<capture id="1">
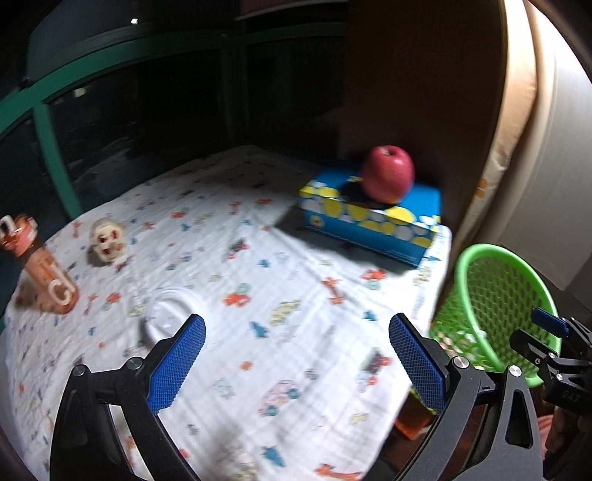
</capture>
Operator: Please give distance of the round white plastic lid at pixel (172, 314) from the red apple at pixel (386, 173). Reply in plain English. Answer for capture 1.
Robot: The real-world distance between the round white plastic lid at pixel (172, 314) and the red apple at pixel (386, 173) is approximately 336 mm.
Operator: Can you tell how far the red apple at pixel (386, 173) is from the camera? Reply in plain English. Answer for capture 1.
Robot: Seen from the camera, the red apple at pixel (386, 173) lies at a depth of 284 mm.
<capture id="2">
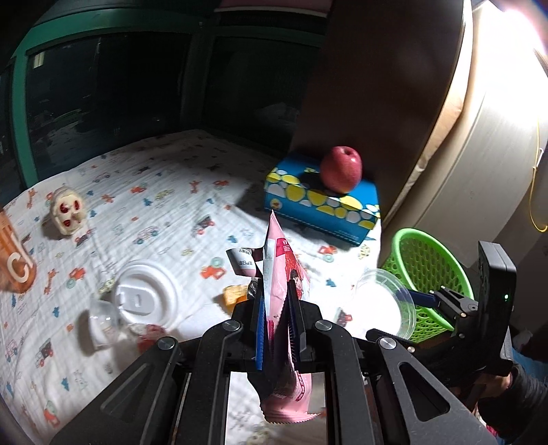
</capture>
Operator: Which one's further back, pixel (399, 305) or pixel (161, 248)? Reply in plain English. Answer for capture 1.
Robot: Comparing pixel (399, 305) with pixel (161, 248), the object at greater depth is pixel (161, 248).
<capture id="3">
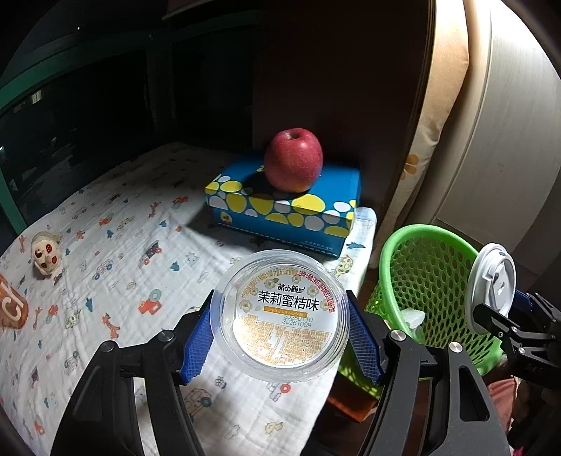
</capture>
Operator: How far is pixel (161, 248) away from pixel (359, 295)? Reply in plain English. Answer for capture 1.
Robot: The estimated distance from pixel (359, 295) to pixel (161, 248) is 374 mm.
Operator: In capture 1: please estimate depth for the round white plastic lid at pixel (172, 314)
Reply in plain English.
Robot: From the lens, the round white plastic lid at pixel (172, 314) is about 243 mm away.
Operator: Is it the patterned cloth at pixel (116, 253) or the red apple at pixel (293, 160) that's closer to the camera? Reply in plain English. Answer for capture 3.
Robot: The nearer to the camera, of the patterned cloth at pixel (116, 253) and the red apple at pixel (293, 160), is the red apple.
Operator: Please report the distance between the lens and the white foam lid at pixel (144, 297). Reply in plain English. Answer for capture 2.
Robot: The white foam lid at pixel (144, 297) has a depth from the camera of 205 mm.
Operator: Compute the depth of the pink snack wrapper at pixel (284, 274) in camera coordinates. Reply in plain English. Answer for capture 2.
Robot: The depth at the pink snack wrapper at pixel (284, 274) is 122 mm.
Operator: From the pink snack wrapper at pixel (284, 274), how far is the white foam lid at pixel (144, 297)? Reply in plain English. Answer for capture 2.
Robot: Between the pink snack wrapper at pixel (284, 274) and the white foam lid at pixel (144, 297), the distance is 186 mm.
